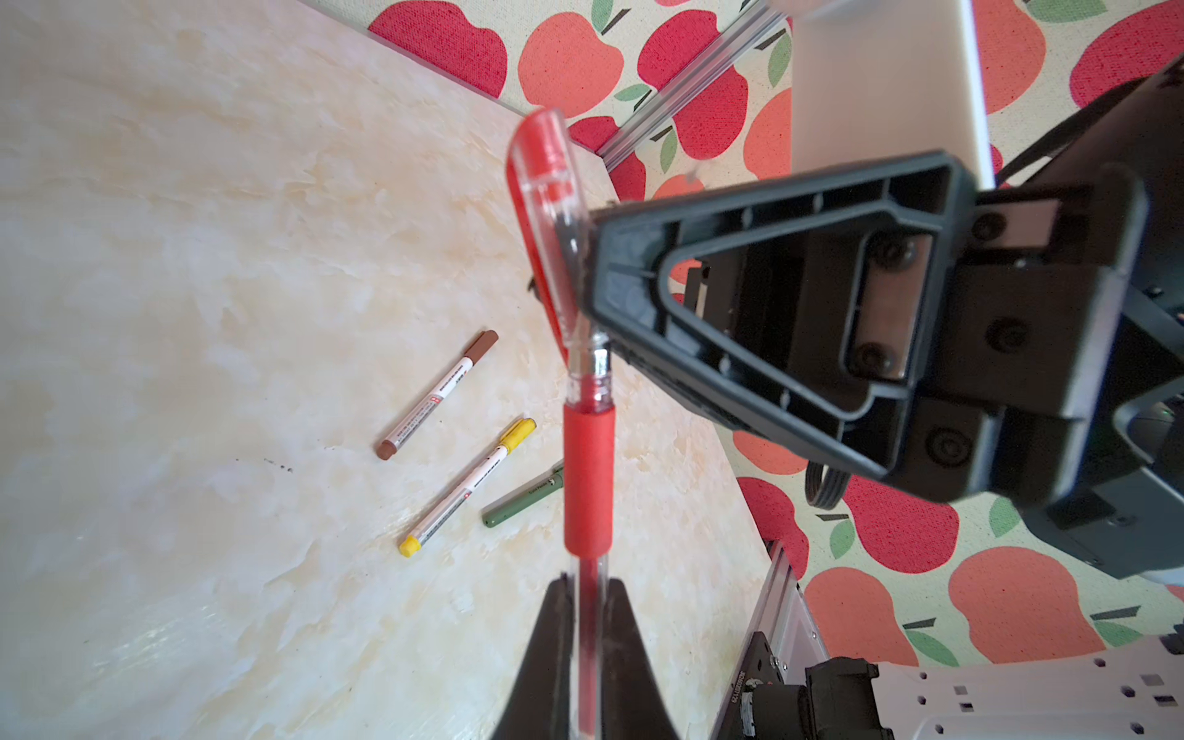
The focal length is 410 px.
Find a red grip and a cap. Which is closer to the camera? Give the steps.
Red grip: at (589, 430), depth ≈ 7.9 cm
Cap: at (524, 427), depth ≈ 35.2 cm
Compare the depths: 7.9 < 35.2
Closer: red grip
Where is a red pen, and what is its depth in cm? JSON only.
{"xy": [540, 171], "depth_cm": 6.3}
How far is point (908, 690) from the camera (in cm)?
35.3
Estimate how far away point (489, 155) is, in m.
0.482
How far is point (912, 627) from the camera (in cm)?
62.8
